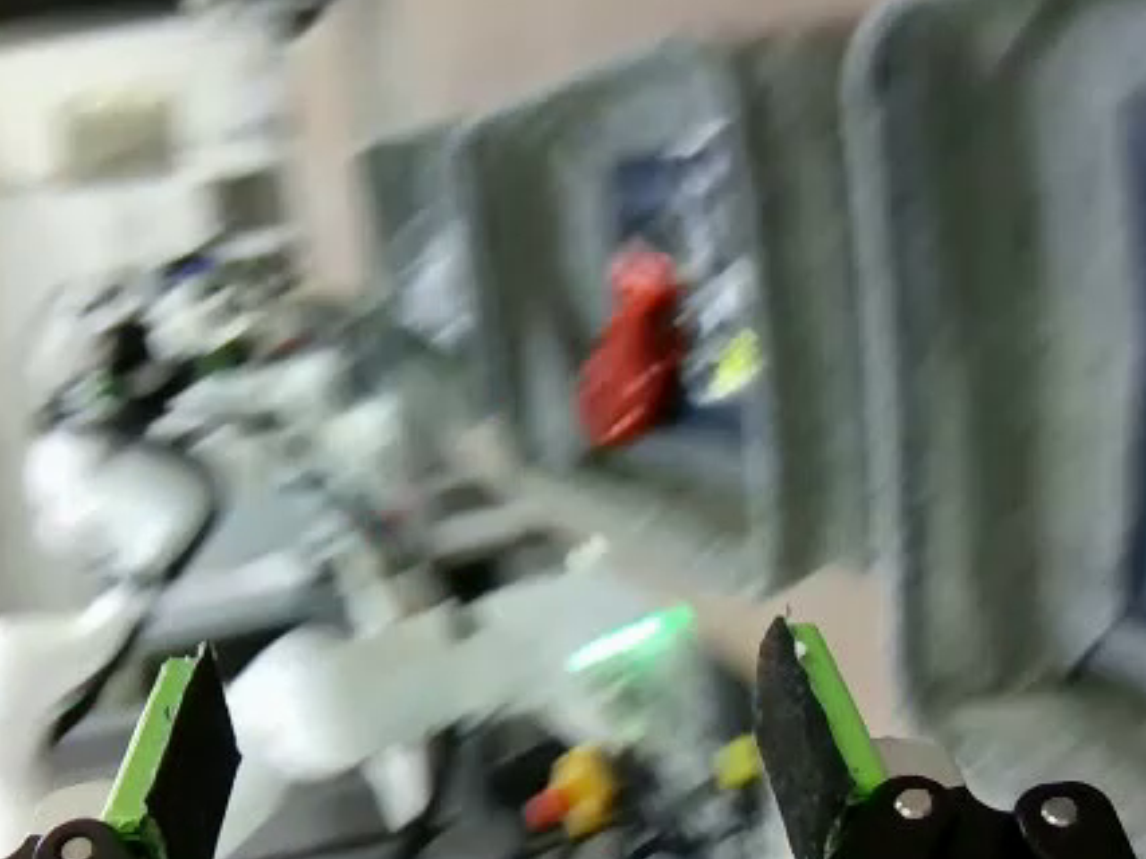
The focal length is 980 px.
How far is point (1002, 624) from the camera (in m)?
0.277
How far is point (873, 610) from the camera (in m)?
0.405
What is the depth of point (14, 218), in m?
5.061
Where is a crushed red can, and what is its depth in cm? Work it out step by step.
Pixel: (634, 342)
Edge pixels: (598, 345), (680, 356)
Size in pixels = √((680 − 598)² + (356 − 345)²) = 83 px
Real size ≈ 4.6 cm
Depth = focal length × real size / size in pixels = 980 × 4.6 / 83 = 54.3 cm
